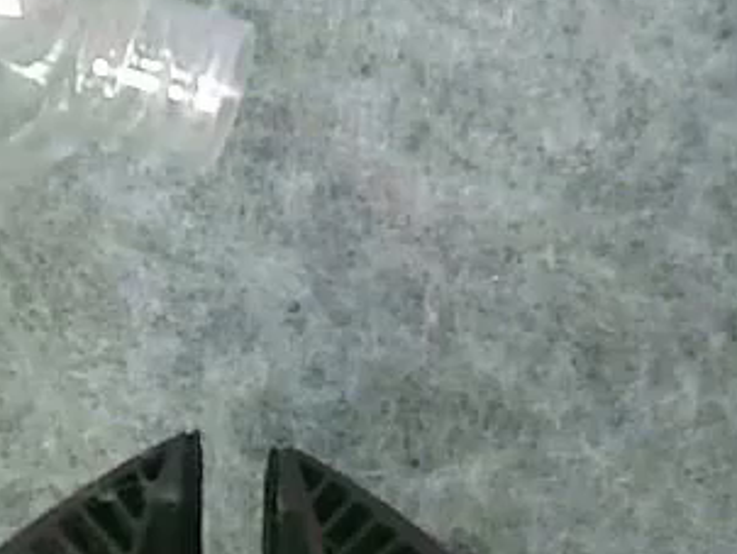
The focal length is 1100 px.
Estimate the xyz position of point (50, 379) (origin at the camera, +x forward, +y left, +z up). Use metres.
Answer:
(0.143, 0.042, -0.014)

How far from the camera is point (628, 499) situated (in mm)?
148

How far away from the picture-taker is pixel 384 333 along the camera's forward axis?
0.148 m

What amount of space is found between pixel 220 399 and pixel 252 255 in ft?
0.065

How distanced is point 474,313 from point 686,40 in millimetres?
49

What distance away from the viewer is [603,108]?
0.508ft

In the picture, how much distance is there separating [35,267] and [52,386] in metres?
0.016

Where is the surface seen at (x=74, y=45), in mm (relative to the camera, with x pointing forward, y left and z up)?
(149, 40, 32)

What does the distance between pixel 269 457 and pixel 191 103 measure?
0.049 m

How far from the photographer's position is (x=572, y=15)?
0.156m

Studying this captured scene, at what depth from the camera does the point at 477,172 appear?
152 millimetres

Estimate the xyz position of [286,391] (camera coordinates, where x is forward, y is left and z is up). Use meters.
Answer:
(0.146, 0.011, -0.015)

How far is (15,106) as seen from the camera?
5.79 inches

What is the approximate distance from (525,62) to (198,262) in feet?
0.174

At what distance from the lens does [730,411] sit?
0.151 metres

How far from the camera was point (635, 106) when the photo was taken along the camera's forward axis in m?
0.155

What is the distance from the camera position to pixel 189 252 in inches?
5.78

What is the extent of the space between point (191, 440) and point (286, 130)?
4.4 centimetres
